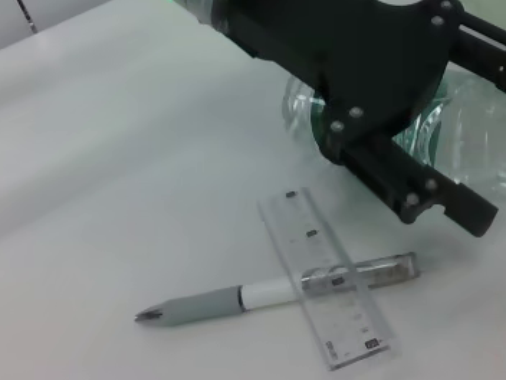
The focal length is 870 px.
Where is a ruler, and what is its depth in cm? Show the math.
Location: (347, 323)
Endpoints: (294, 289), (352, 263)
Apparent span = sqrt((352 - 294)^2 + (289 - 263)^2) = 64 px
Physical span: about 2.9 cm
Depth = focal length * physical span / apparent span = 870 * 2.9 / 64 = 39.4 cm
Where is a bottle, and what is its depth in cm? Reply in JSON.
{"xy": [475, 133], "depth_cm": 42.2}
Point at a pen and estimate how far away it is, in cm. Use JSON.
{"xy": [391, 269], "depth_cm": 39.8}
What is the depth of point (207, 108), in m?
0.62
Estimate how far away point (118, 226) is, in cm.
51.2
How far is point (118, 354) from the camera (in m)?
0.41
